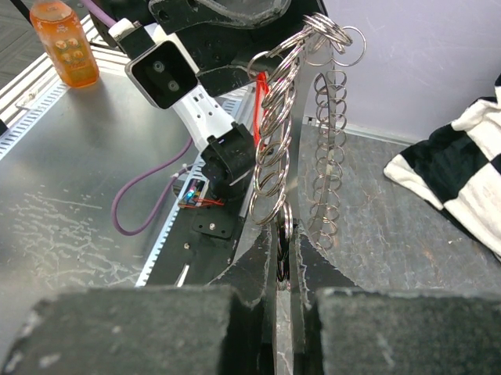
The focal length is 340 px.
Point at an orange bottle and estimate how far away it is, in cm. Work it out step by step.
Location: (56, 23)
Edges: (46, 51), (84, 32)
Size in the image = √((84 − 46)² + (51 − 32)²) = 42 px
True size ≈ 8.3 cm
Distance = focal length × true size / size in the image = 340 × 8.3 / 42 = 67.2 cm
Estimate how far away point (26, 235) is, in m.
0.54
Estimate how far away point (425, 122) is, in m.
0.80
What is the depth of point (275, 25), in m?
0.21
